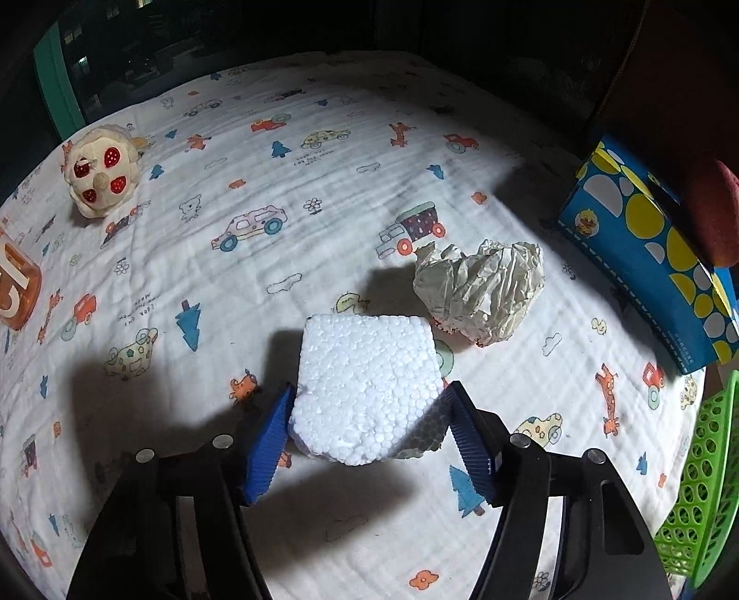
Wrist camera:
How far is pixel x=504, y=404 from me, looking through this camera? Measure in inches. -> 5.3 in.
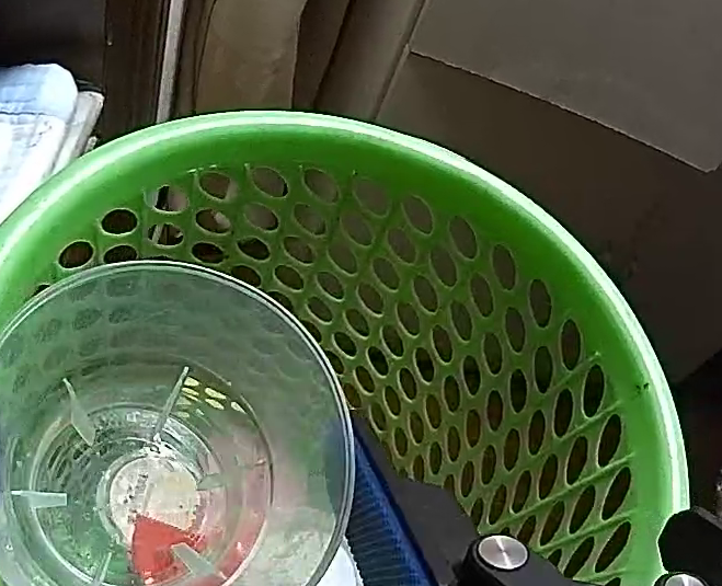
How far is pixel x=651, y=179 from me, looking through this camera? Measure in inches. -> 26.5 in.
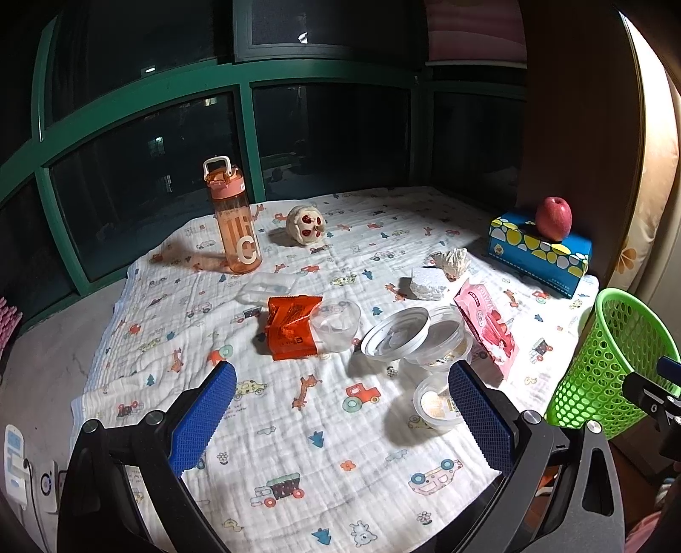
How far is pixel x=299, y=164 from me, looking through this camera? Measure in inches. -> 27.9 in.
